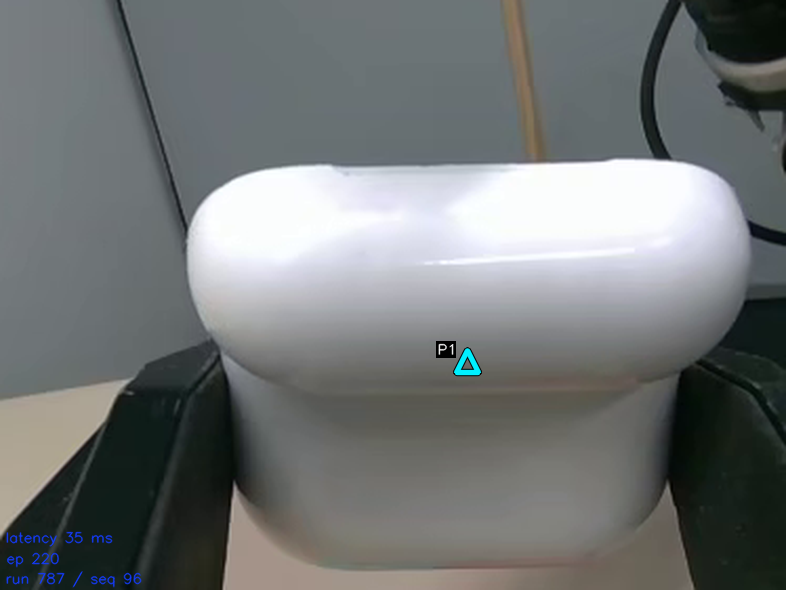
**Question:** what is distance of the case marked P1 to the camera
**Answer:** 7.4 cm

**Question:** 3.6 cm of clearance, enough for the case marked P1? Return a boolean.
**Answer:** false

